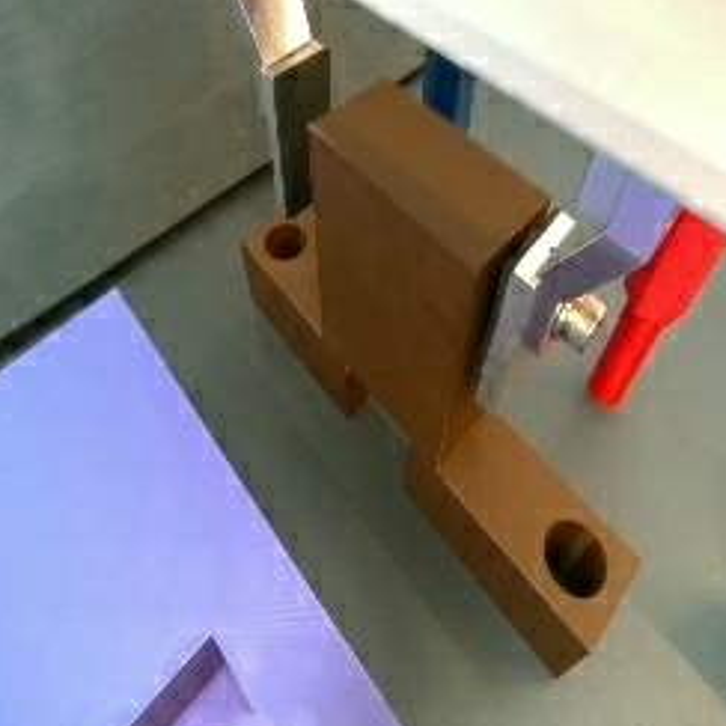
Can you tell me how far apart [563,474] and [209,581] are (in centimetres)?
14.2

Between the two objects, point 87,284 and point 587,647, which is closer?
point 587,647

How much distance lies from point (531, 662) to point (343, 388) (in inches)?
3.96

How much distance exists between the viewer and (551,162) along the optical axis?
0.289 metres

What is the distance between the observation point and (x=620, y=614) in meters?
0.165

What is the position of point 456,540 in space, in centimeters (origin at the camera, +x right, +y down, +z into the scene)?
(3.4, 4.8, 16.8)

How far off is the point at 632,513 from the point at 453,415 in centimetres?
9.5

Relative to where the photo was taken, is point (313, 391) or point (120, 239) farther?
point (120, 239)

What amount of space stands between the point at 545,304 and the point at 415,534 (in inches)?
3.57

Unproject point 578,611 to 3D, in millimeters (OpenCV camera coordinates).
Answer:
(64, 55, 137)

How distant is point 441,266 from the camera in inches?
4.38

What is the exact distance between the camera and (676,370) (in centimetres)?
21.5

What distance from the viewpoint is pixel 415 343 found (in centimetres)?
13.5

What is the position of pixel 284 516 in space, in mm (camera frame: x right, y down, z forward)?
(-31, 45, 182)

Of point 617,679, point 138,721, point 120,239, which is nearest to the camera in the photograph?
point 138,721

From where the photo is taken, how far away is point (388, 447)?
197 mm

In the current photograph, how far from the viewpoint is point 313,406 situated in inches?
8.11

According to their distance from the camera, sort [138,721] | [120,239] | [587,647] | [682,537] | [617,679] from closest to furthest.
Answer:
[138,721], [587,647], [617,679], [682,537], [120,239]

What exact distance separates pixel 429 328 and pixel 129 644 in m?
0.095

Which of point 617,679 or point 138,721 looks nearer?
point 138,721

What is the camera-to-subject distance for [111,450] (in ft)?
0.441

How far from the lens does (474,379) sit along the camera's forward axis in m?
0.138

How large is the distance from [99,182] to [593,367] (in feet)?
0.816
